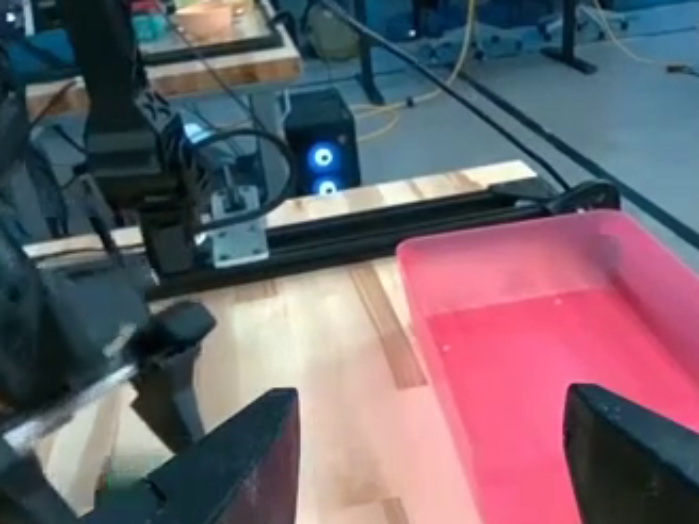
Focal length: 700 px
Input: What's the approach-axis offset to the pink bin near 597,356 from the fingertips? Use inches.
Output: 15.4 inches.
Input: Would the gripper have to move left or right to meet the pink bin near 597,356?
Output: Right.
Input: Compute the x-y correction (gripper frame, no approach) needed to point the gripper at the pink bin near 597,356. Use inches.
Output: Right: 6.0 inches and down: 6.4 inches.
